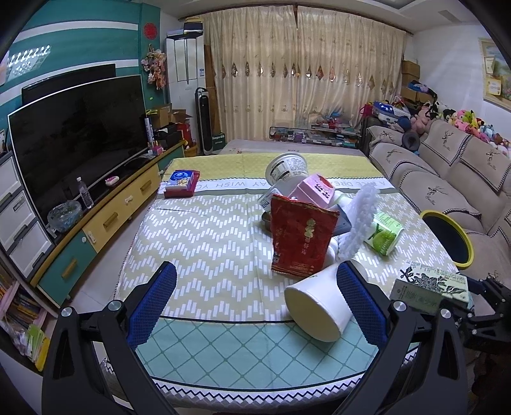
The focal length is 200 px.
Q1. If this photo were rotated 180 degrees, would the TV at (x=95, y=143) end up right of centre?
A: no B: yes
A1. B: yes

Q2. In the camera image, which way should you move to go from the white paper cup at (x=316, y=304) toward the TV at (x=95, y=143), left or right?
A: right B: left
A2. B: left

Q3. With a depth crop keeping only points closer than some threshold, which of the white paper cup at (x=316, y=304) or the TV at (x=95, y=143) could be kept while the other is removed?
A: the TV B: the white paper cup
A3. B: the white paper cup

